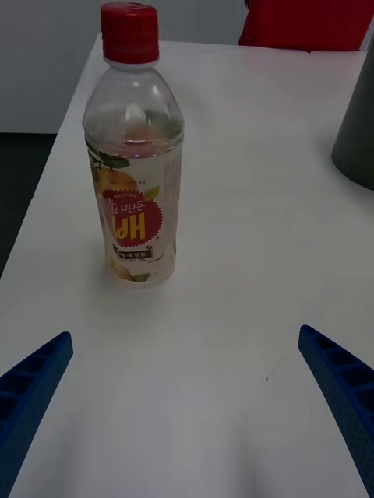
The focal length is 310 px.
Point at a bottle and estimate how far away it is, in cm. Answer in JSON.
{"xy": [134, 132], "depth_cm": 17.8}
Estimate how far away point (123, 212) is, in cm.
21.9
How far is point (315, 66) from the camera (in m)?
0.78
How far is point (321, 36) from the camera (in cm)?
85.1
